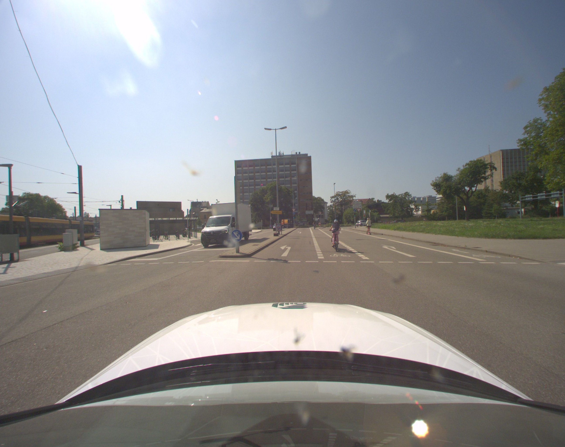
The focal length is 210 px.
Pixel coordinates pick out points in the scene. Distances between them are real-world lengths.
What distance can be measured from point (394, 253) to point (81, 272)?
12.9 m

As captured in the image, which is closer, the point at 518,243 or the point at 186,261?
the point at 186,261

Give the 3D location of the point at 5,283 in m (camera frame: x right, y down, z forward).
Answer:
(-8.62, 1.86, 6.50)

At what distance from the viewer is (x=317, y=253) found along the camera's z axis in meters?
10.4

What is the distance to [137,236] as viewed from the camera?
1595cm

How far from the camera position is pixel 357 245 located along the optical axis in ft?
43.8

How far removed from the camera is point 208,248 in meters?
14.0

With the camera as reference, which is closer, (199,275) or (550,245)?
(199,275)

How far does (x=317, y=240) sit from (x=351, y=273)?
37.4 feet

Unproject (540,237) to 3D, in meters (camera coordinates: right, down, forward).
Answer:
(15.28, 0.89, 12.71)

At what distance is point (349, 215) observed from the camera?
3134 inches

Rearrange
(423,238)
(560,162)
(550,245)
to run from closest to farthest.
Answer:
1. (550,245)
2. (423,238)
3. (560,162)

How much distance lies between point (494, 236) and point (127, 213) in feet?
83.8

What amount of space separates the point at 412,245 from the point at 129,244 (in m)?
19.7

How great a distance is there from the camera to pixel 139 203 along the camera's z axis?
155ft

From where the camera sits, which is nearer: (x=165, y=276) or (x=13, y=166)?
(x=165, y=276)

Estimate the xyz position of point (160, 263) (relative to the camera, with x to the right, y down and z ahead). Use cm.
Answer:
(-544, 174, 913)

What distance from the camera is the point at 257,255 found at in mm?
9796

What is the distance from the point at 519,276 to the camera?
224 inches

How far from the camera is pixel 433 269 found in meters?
6.53

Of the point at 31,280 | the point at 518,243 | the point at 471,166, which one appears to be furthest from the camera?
the point at 471,166

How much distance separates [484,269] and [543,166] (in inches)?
1012

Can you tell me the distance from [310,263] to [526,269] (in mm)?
6647
